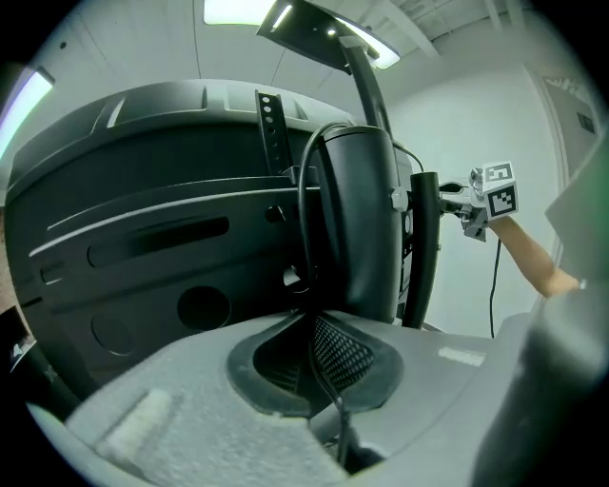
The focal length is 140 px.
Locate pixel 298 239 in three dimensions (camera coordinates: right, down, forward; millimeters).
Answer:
(-5, -1, 109)

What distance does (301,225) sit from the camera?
10.3cm

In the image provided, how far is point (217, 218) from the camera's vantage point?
0.218 ft

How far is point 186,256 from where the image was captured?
2.38 inches

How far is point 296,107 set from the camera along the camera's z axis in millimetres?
198

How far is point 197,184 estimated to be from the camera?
0.224 ft

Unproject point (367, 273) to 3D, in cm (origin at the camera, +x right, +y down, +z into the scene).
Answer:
(3.7, 2.0, 8.0)

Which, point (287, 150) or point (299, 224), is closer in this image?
point (299, 224)

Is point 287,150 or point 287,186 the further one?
point 287,150

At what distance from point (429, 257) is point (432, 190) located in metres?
0.117

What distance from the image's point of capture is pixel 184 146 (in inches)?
4.18

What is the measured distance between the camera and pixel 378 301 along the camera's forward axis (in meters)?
0.087

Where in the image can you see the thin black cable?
[303,204]

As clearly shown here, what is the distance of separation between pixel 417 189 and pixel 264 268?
0.858 ft

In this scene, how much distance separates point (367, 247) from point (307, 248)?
0.044m

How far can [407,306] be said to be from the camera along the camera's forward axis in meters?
0.254

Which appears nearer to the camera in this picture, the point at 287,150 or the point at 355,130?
the point at 355,130

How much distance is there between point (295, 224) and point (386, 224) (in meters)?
0.062
